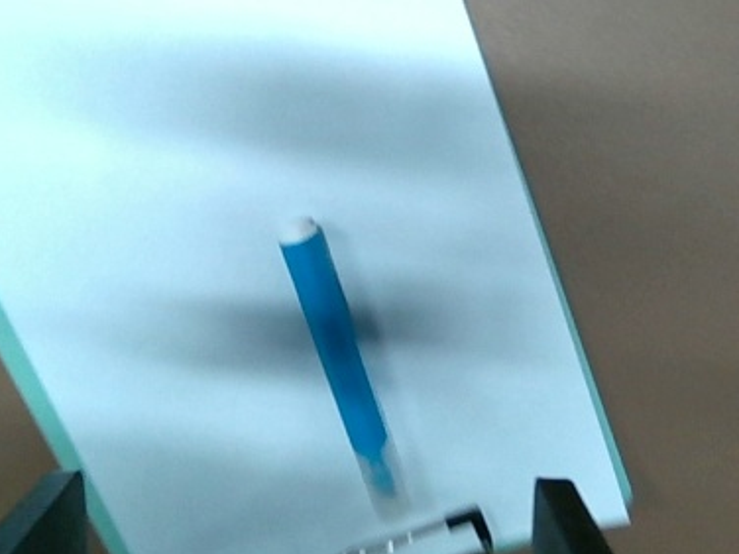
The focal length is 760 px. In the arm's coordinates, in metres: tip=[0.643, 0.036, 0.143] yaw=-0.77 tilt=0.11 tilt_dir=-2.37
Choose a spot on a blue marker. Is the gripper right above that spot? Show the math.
Blue marker: pixel (307, 254)
Spot straight below the gripper: (335, 300)
Error right in the picture ~ -0.010 m
Error up in the picture ~ 0.018 m
Picture right, in the arm's axes = (cos(yaw), sin(yaw)) = (cos(-0.77), sin(-0.77)) = (0.718, -0.696)
Picture up, in the arm's axes = (-sin(yaw), cos(yaw)) = (0.696, 0.718)
Move = error right * picture right + error up * picture up = -0.010 * (0.718, -0.696) + 0.018 * (0.696, 0.718) = (0.005, 0.020) m
New position = tip + move = (0.643, 0.036) + (0.005, 0.020) = (0.648, 0.056) m
Length of the move = sqrt(0.005**2 + 0.020**2) = 0.021 m
Lined up (within 0.02 m)? 0.021 >= 0.02, so no
